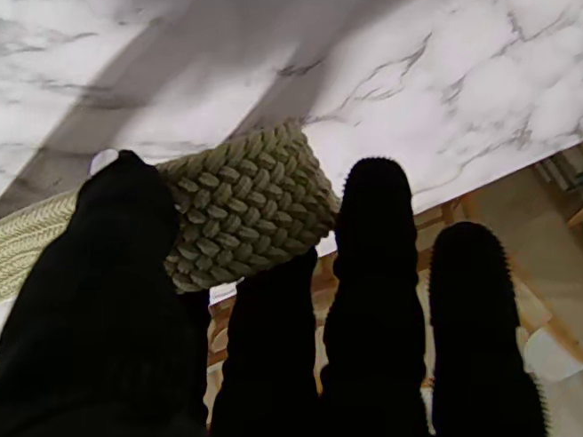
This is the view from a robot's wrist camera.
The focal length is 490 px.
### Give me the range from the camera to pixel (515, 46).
191 millimeters

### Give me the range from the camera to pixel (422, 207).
341 millimeters

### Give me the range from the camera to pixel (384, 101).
198 millimeters

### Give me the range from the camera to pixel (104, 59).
131 millimeters

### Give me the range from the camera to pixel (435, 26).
164 millimeters

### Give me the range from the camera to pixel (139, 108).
154 millimeters

